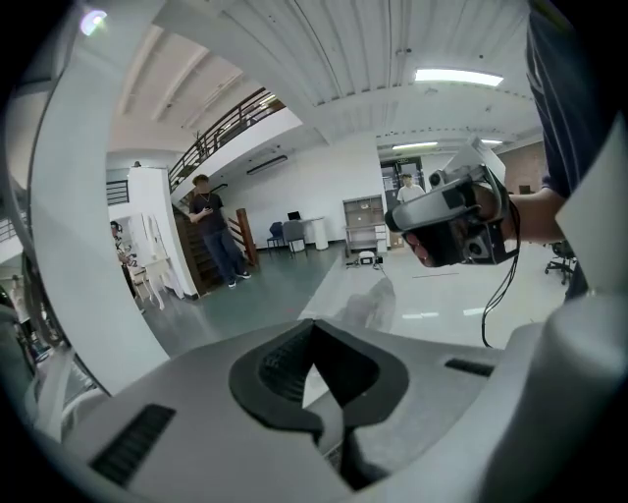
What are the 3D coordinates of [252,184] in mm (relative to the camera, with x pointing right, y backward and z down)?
(-1744, -3937, -1900)

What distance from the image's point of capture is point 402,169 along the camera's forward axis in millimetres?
4557

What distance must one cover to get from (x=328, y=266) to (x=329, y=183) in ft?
6.858

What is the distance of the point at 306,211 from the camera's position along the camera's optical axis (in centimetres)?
366.7

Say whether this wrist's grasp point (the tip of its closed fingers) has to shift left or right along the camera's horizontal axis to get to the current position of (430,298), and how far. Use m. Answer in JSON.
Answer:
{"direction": "right", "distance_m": 1.360}

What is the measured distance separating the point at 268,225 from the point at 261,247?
743 millimetres

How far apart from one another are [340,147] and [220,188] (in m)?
3.455

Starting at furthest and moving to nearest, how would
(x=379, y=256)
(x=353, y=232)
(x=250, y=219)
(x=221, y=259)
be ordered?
1. (x=250, y=219)
2. (x=353, y=232)
3. (x=379, y=256)
4. (x=221, y=259)

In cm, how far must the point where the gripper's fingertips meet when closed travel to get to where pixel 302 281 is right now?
189.6

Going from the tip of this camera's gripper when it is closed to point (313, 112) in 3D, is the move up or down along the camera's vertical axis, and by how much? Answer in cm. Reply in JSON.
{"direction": "up", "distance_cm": 204.0}

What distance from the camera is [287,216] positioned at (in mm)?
3869

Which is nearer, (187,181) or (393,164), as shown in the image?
(187,181)

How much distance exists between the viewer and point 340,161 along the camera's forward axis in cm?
307.3

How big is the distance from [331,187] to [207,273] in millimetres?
3188

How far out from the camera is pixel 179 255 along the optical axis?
1.705 m

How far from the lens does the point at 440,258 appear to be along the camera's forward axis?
0.523 ft

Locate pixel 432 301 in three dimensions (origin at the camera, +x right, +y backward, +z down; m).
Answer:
(1.357, -1.367, 0.587)

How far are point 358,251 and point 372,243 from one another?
38.3 centimetres

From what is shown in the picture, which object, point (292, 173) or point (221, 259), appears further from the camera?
point (292, 173)

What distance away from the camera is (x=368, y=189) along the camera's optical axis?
120.20 inches

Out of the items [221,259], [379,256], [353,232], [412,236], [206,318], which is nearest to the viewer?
[412,236]

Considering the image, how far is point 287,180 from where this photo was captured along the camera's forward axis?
358.9cm

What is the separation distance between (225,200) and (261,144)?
2939 mm

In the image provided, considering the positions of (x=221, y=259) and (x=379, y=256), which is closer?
(x=221, y=259)

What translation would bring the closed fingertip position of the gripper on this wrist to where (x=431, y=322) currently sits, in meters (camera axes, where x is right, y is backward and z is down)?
(1.126, -1.001, 0.649)

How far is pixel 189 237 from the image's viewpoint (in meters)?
2.864

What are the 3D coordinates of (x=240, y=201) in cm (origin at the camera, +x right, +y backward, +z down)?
(-222.9, -422.9, -148.0)
